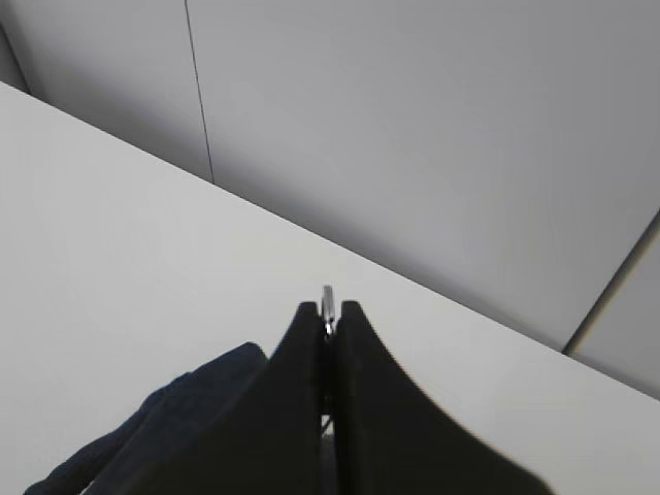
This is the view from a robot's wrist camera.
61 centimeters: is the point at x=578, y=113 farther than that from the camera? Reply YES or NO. NO.
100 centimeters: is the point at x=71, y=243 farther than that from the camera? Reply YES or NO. NO.
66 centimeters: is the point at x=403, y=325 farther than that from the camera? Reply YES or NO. NO.
